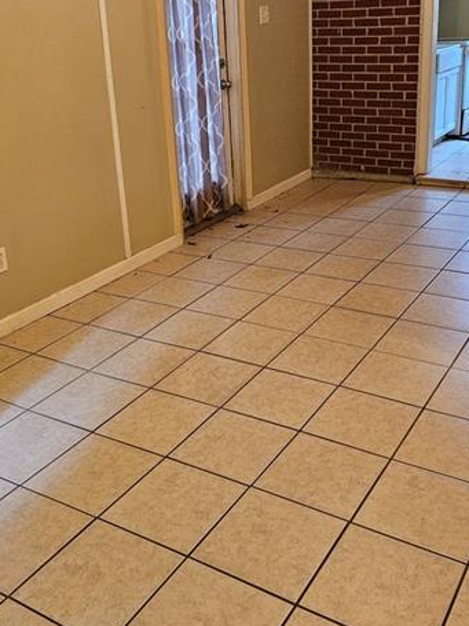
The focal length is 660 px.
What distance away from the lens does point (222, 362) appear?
2.76 m

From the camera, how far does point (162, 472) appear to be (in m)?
2.17

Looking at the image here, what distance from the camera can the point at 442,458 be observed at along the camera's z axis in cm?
214

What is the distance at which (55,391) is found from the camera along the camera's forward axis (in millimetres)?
2649

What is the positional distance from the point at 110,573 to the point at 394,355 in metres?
1.42

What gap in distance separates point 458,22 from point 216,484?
621 centimetres

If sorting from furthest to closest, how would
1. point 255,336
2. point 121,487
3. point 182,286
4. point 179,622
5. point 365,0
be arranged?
1. point 365,0
2. point 182,286
3. point 255,336
4. point 121,487
5. point 179,622

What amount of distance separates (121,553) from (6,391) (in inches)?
40.8

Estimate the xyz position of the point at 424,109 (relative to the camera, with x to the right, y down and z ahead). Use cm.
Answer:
(146, -156, 490)

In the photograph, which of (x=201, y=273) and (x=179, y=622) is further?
(x=201, y=273)

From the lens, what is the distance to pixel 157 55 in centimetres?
356

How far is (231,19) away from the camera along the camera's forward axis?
4142 millimetres

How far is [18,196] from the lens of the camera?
2.98 metres

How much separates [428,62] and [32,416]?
3867 millimetres

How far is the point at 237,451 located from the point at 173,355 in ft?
2.33

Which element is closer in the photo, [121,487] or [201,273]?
[121,487]

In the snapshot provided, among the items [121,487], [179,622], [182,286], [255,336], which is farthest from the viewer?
[182,286]

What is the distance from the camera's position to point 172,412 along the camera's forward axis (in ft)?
8.09

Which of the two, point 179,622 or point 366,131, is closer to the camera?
point 179,622

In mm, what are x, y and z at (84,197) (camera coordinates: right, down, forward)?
(-759, -589, 3331)

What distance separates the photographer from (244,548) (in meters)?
1.87

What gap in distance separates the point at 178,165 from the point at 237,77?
83cm

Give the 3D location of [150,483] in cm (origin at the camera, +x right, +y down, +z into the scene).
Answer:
(-26, 52, 213)
